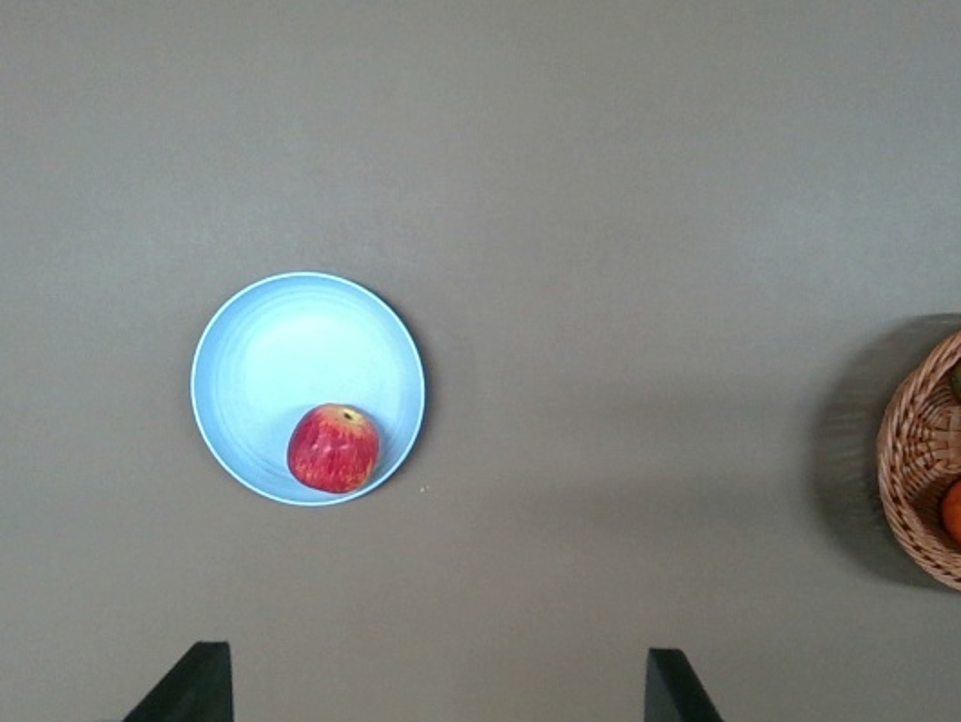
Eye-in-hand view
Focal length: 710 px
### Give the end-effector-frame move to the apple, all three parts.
left: 11.3 centimeters, up: 0.1 centimeters, forward: 39.7 centimeters

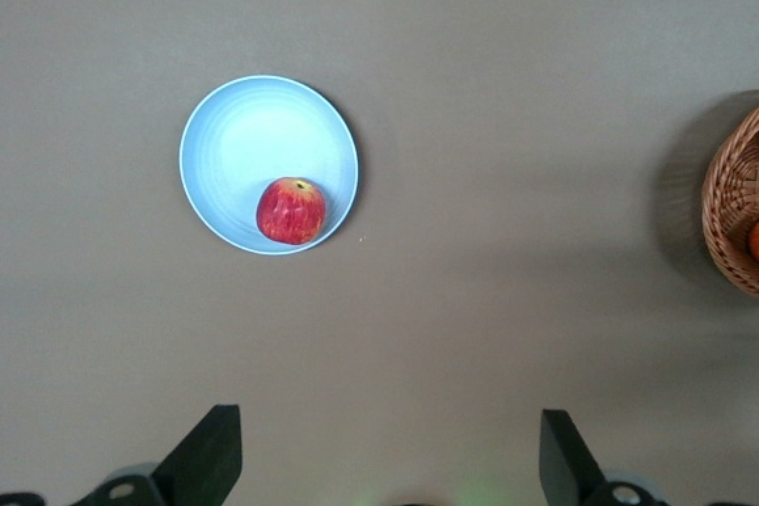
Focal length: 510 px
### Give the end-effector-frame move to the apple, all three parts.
left: 12.8 centimeters, up: 7.3 centimeters, forward: 37.8 centimeters

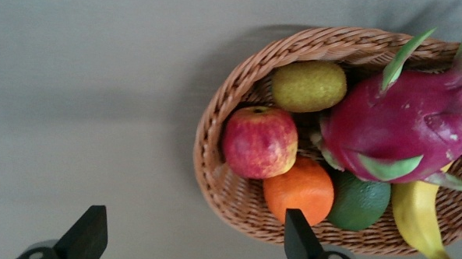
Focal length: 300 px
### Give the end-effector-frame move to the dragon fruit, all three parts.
right: 14.9 centimeters, up: 4.0 centimeters, forward: 7.3 centimeters

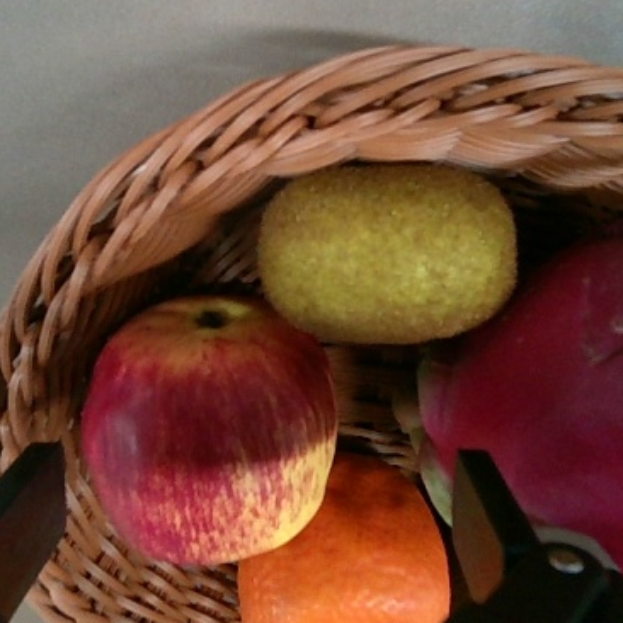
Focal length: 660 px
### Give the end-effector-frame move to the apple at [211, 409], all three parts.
left: 1.1 centimeters, up: 2.1 centimeters, back: 0.4 centimeters

